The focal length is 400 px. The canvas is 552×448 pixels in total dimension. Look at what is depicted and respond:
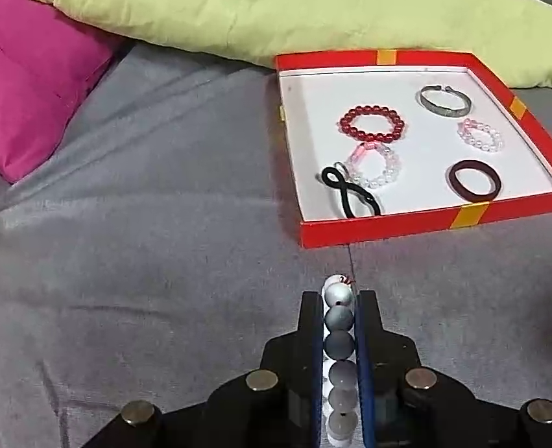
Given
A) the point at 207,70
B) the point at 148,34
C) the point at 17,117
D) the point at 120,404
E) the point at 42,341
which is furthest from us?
the point at 207,70

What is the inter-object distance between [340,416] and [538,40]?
584mm

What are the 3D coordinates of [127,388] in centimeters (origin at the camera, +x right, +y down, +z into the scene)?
(-9.8, 10.5, 22.8)

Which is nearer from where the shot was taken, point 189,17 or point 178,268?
point 178,268

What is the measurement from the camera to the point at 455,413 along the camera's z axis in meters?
0.066

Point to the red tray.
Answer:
(436, 220)

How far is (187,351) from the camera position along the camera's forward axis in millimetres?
244

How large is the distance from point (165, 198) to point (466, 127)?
0.990ft

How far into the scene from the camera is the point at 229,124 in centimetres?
40.0

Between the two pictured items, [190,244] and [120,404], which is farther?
[190,244]

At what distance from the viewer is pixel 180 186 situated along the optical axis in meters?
0.342

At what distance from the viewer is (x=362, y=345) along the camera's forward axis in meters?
0.093

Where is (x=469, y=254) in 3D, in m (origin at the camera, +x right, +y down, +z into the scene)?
(0.148, 0.025, 0.280)

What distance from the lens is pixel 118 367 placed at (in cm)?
23.8

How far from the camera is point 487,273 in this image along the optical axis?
0.874 ft

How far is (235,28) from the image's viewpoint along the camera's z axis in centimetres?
41.2

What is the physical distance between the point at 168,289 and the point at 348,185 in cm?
16.5

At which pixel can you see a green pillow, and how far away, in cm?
(320,9), 42.2 cm

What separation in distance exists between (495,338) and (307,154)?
0.755ft
